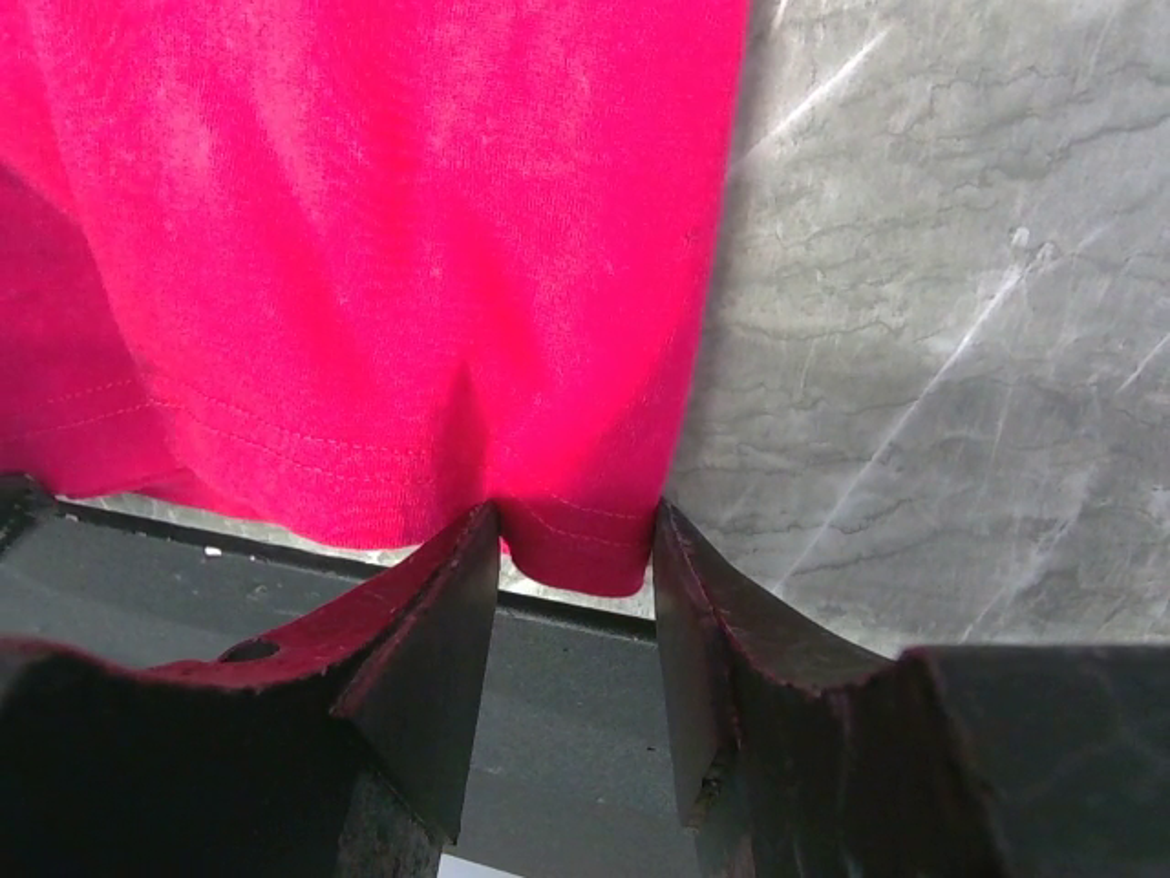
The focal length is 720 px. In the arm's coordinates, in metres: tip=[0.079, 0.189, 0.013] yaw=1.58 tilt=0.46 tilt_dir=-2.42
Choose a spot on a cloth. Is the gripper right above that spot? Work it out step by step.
Cloth: pixel (355, 266)
Going straight down, the gripper lands at: (573, 524)
Gap right in the picture ~ -0.037 m
Gap up in the picture ~ 0.053 m
Picture right, in the arm's axes = (cos(yaw), sin(yaw)) = (cos(1.58), sin(1.58)) = (-0.009, 1.000)
Picture up, in the arm's axes = (-sin(yaw), cos(yaw)) = (-1.000, -0.009)
Move = gap right * picture right + gap up * picture up = -0.037 * (-0.009, 1.000) + 0.053 * (-1.000, -0.009) = (-0.053, -0.037) m
New position = tip + move = (0.079, 0.189) + (-0.053, -0.037) = (0.026, 0.152) m
Distance to move = sqrt((-0.053)**2 + (-0.037)**2) = 0.065 m
Lined up (within 0.02 m)? 0.065 >= 0.02, so no
